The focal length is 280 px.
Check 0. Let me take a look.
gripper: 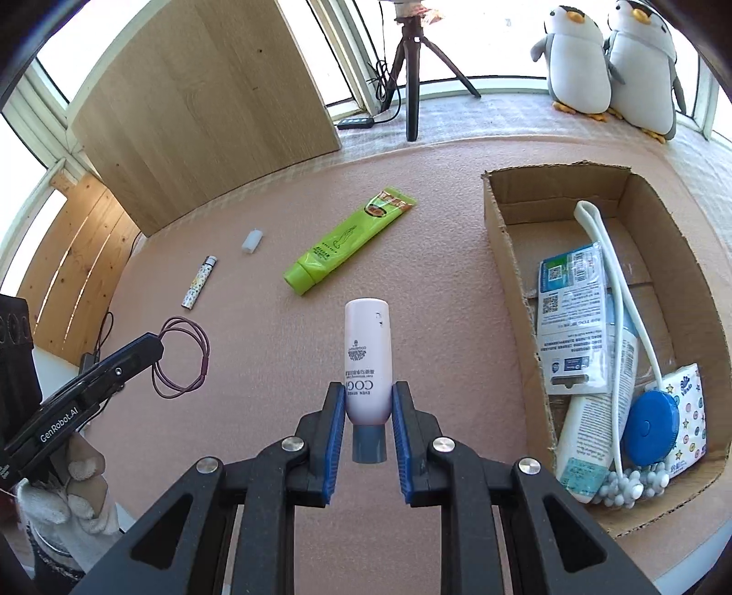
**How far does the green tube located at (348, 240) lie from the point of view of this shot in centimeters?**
26.8

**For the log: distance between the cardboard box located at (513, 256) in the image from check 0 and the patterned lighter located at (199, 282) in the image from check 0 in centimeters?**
36.7

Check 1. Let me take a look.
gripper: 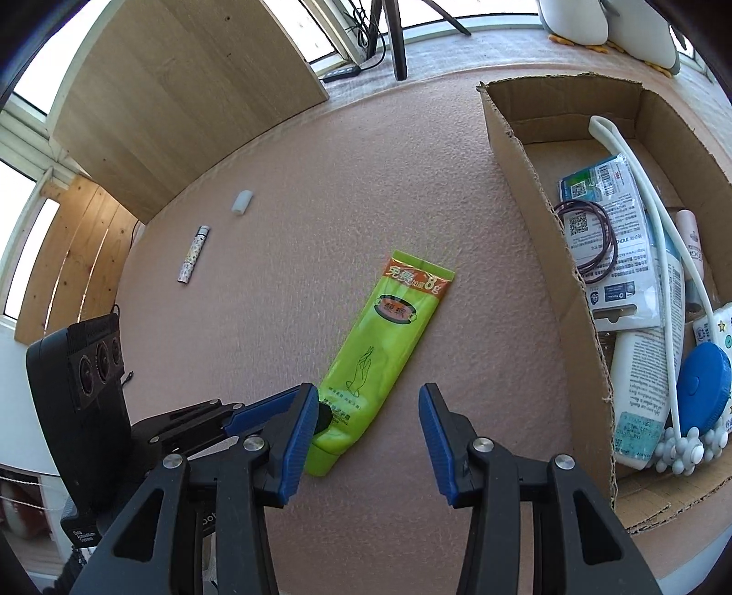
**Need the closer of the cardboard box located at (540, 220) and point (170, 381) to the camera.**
cardboard box located at (540, 220)

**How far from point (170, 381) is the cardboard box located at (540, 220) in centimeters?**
38.8

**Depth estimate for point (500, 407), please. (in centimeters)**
14.1

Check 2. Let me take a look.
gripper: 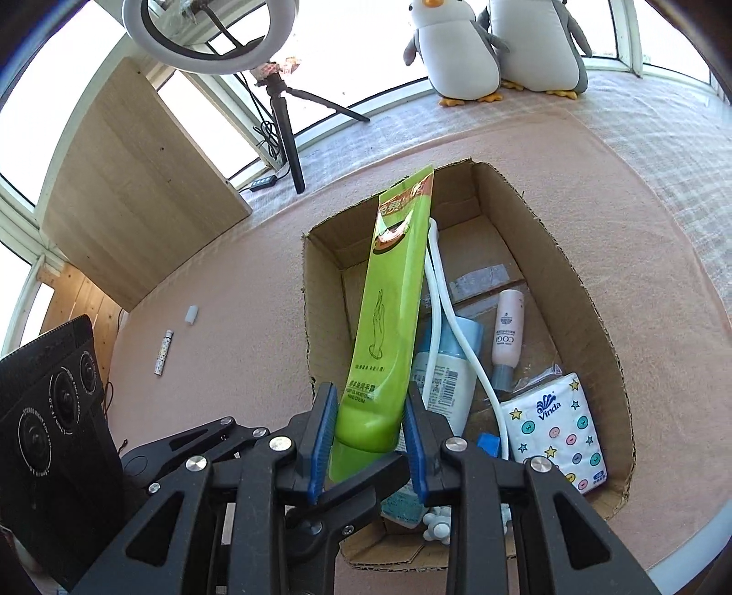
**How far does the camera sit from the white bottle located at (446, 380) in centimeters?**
16.6

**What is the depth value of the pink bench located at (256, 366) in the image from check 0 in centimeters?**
25.7

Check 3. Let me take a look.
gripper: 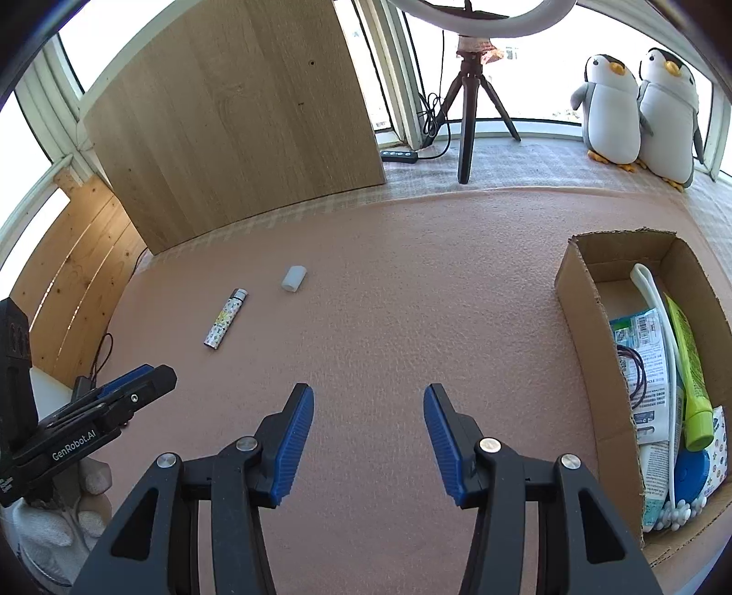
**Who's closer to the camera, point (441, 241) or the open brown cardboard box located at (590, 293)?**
open brown cardboard box located at (590, 293)

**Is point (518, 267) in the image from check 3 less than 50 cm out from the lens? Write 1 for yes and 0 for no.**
1

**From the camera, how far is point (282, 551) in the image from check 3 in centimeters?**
16.8

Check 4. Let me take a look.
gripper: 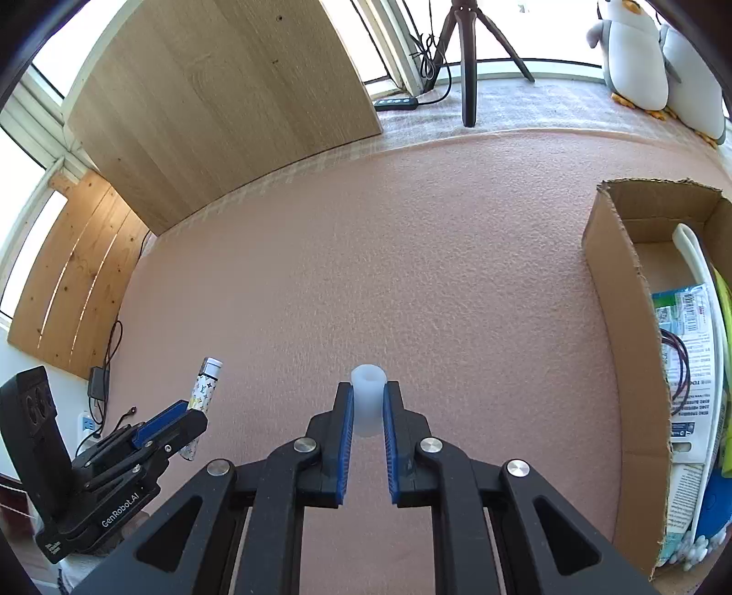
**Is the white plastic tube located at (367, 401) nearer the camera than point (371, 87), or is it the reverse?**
white plastic tube located at (367, 401)

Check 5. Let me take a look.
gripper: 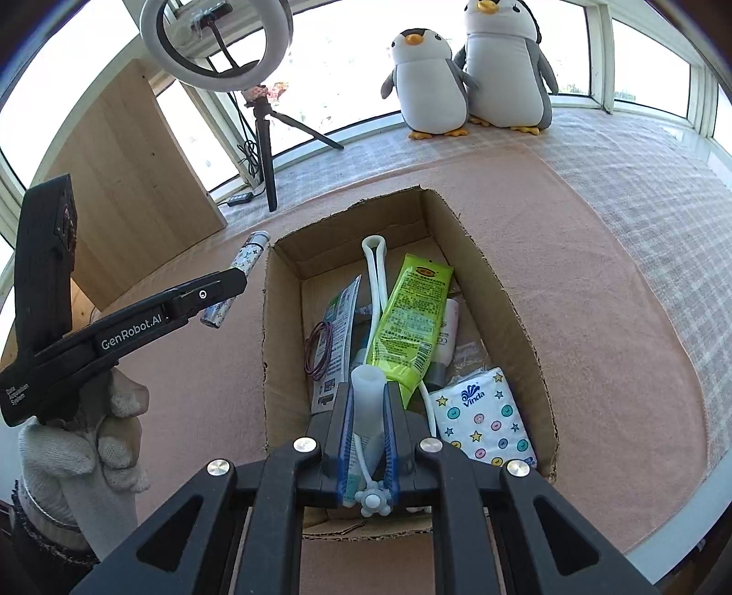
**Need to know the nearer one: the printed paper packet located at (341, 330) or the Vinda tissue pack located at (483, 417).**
Vinda tissue pack

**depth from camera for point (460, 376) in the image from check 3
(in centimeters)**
21.4

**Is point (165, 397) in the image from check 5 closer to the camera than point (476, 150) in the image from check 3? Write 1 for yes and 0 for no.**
1

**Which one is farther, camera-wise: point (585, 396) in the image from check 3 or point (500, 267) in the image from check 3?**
point (500, 267) in the image from check 3

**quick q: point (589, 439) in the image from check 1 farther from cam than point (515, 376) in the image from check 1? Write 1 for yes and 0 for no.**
0

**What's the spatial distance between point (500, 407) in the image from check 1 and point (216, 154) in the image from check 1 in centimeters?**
54.0

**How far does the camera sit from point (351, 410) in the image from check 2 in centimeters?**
11.1

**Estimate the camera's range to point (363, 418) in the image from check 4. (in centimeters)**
11.5

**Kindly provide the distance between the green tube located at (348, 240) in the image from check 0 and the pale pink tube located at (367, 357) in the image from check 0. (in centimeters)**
17.8

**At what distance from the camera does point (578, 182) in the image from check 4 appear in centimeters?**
18.1

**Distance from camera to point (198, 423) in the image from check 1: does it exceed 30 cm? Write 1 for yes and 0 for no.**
0

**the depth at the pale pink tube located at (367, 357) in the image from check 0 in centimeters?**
11.6

